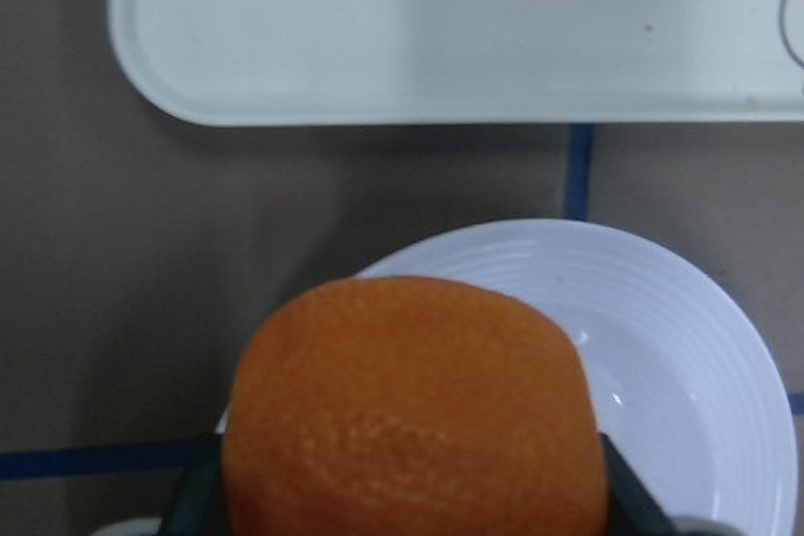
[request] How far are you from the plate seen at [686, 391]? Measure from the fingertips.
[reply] Approximately 14.3 centimeters
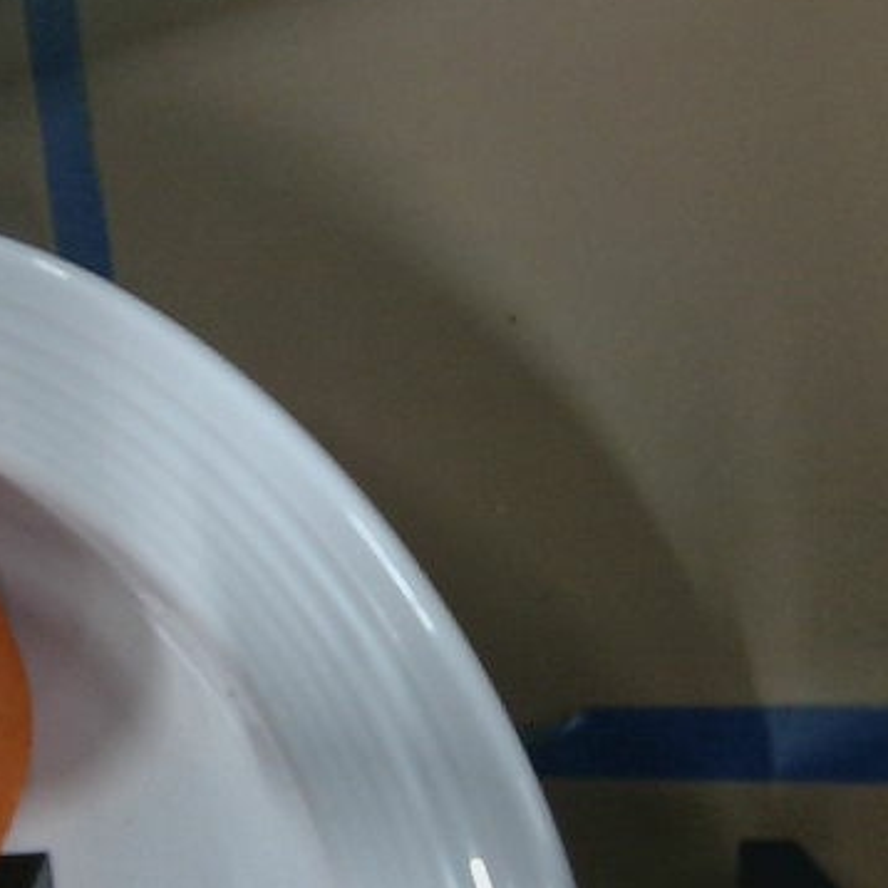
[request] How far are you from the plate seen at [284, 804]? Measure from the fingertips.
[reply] Approximately 1.9 centimeters
